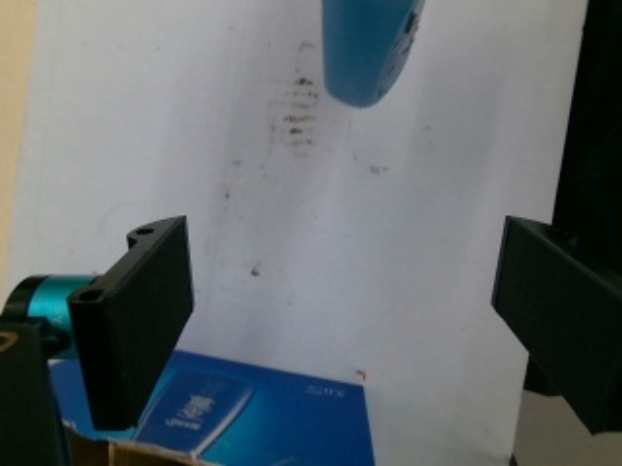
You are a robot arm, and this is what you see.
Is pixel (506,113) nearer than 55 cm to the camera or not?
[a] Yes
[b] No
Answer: [a]
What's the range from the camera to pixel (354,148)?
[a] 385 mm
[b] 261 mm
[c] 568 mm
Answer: [a]
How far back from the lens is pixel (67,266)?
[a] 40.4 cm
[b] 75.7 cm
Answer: [a]
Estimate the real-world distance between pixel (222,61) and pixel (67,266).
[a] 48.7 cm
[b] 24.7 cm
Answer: [b]
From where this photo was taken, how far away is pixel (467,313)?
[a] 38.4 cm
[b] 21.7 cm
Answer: [a]
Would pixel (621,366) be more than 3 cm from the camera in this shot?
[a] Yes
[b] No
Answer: [a]
